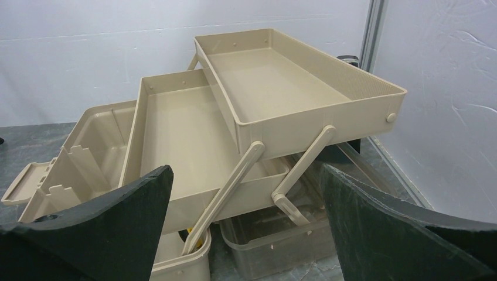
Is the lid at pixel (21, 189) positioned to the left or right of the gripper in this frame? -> left
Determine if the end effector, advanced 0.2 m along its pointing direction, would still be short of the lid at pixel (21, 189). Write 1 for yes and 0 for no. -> 0
